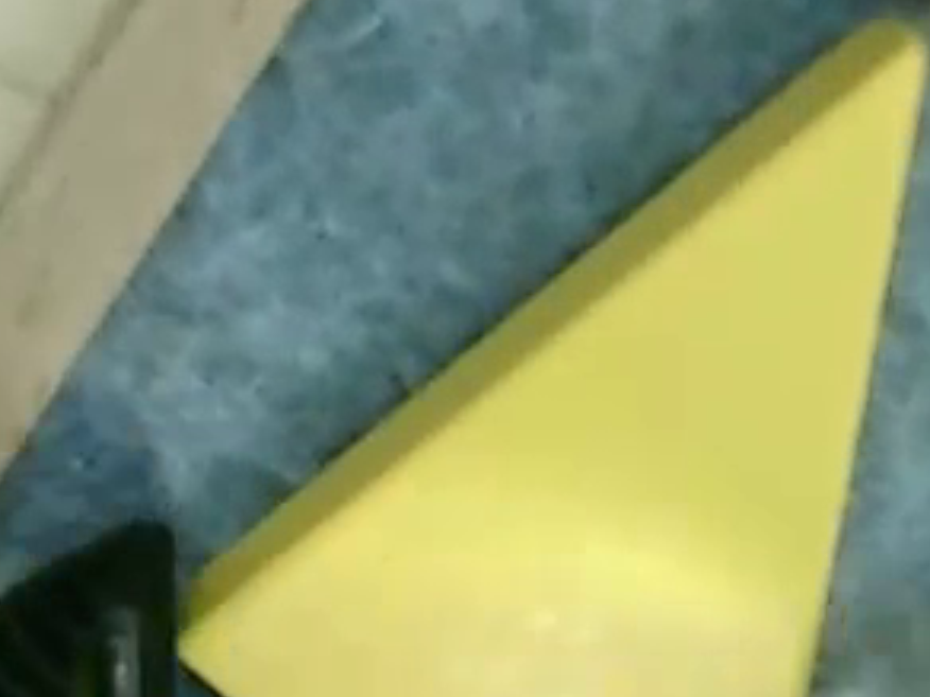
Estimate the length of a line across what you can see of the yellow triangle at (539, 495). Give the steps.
True span ~ 3.7 cm
Opposite edges: (339, 456), (836, 553)
Span in pixels = sqrt((836 - 339)**2 + (553 - 456)**2) = 506 px
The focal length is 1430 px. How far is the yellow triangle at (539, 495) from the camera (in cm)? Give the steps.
Depth = focal length * true span / span in pixels = 1430 * 3.7 / 506 = 10.5 cm
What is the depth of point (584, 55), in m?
0.10
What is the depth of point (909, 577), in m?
0.12
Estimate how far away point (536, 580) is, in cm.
10.8
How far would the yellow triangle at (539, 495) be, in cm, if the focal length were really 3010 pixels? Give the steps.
Depth = focal length * true span / span in pixels = 3010 * 3.7 / 506 = 22.0 cm
